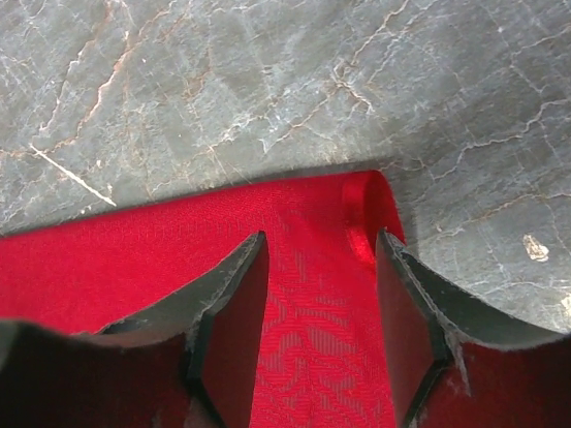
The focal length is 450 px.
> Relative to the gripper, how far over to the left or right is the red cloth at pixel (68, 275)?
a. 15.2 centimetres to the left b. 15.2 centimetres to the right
a
